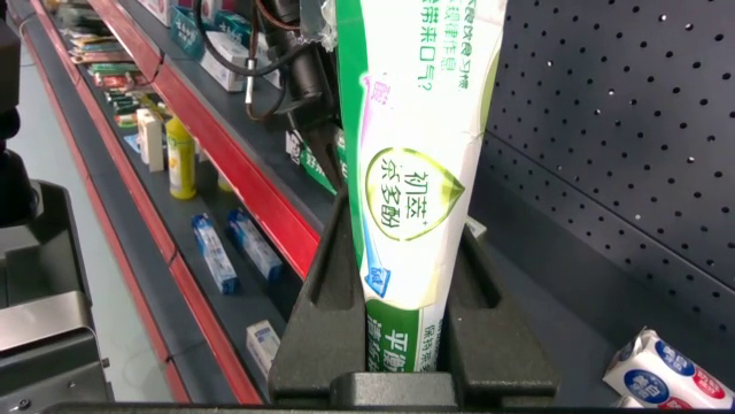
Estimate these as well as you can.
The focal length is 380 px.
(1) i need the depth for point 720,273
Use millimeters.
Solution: about 366 millimeters
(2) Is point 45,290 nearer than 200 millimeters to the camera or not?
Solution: no
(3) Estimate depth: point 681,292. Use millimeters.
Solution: about 393 millimeters
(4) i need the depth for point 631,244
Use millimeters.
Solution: about 418 millimeters
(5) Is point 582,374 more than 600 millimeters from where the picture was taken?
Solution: no
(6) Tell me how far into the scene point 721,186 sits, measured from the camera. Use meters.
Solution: about 0.349 meters
